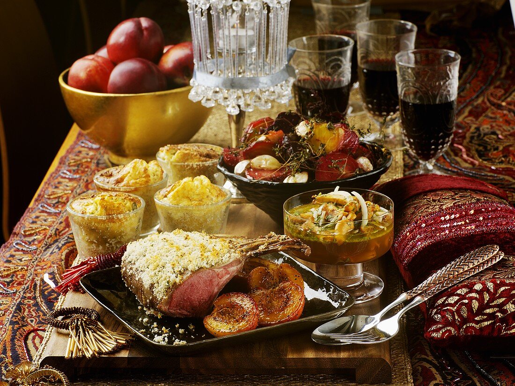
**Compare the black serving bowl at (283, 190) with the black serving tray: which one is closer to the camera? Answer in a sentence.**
Between the black serving bowl at (283, 190) and the black serving tray, the lens is nearest to the black serving tray.

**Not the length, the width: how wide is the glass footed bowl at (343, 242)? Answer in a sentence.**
The glass footed bowl at (343, 242) is approximately 0.137 m in width.

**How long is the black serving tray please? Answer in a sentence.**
From one end to the other, the black serving tray is roughly 0.274 m.

